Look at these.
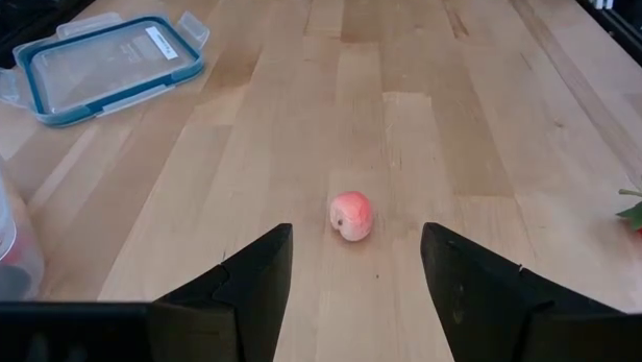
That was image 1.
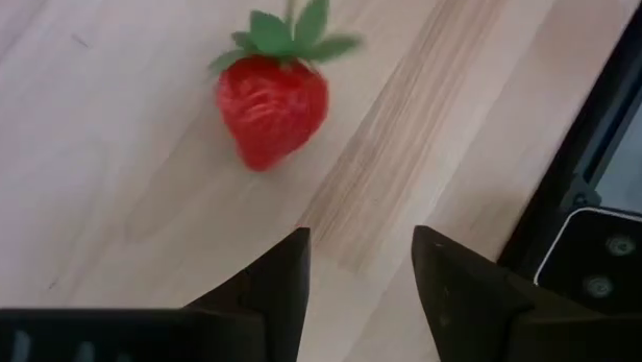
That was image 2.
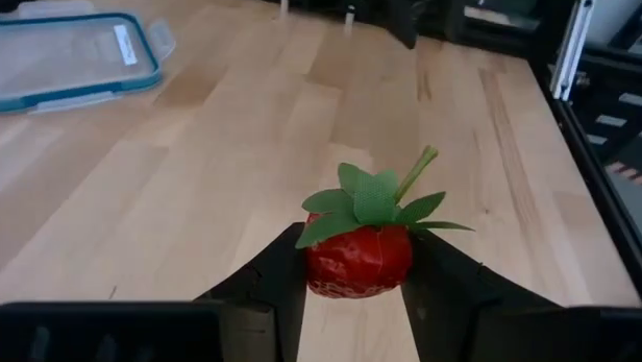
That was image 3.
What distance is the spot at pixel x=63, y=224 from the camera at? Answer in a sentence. I'd say 9.6 in.
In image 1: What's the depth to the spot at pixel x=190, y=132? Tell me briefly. Around 12.1 in.
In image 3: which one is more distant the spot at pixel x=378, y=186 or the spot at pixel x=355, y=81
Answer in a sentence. The spot at pixel x=355, y=81 is the farther one.
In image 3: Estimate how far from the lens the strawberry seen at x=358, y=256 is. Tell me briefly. Around 3.2 in.
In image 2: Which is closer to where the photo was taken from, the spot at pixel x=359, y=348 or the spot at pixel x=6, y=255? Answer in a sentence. That would be the spot at pixel x=6, y=255.
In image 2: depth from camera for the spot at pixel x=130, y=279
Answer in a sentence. Its depth is about 3.9 in.
